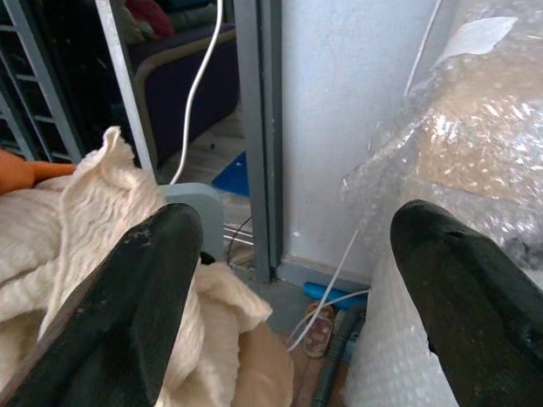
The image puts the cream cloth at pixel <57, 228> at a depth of 16.2 cm.
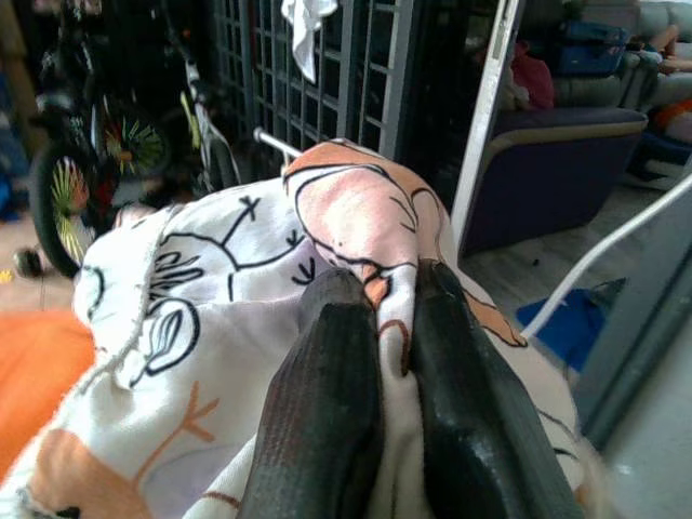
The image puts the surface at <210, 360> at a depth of 9.5 cm.
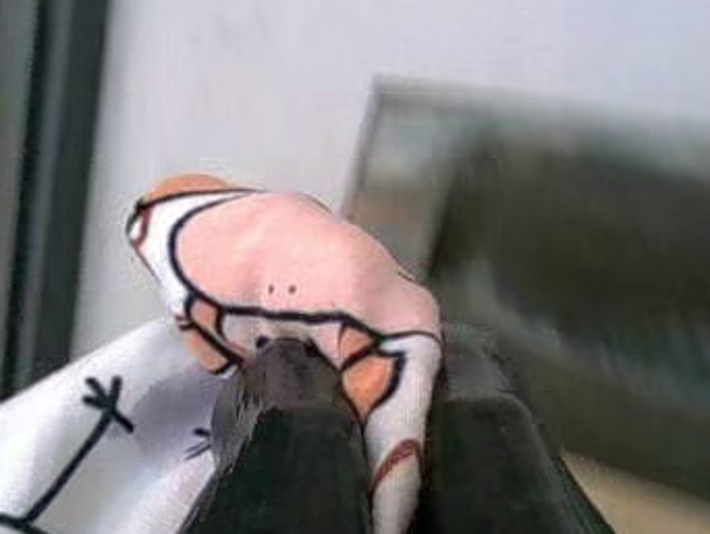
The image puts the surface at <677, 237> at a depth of 38.4 cm.
